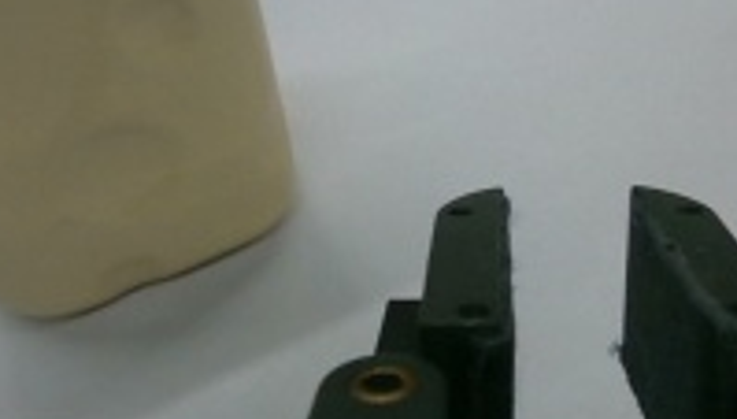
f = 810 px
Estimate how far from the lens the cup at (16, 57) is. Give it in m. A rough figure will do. 0.16 m
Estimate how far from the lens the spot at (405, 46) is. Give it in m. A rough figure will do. 0.29 m
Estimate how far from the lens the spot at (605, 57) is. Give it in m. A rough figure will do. 0.27 m
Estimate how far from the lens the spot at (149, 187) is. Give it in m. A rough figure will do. 0.19 m
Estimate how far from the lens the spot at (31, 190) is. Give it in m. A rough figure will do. 0.18 m
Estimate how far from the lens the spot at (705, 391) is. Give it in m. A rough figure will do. 0.07 m
